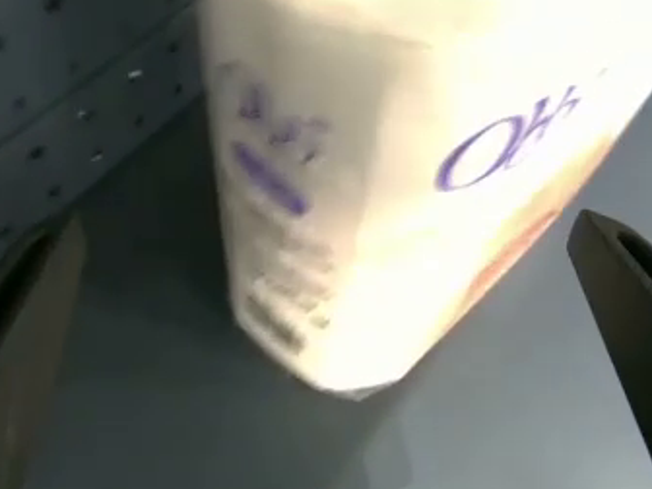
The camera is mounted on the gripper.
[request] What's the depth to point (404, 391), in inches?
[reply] 9.2
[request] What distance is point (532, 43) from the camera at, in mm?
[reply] 111
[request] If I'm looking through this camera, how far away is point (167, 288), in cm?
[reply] 24.7
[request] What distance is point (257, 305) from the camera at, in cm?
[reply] 20.4
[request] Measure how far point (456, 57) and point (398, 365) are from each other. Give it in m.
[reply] 0.138
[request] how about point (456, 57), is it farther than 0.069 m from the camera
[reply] Yes.
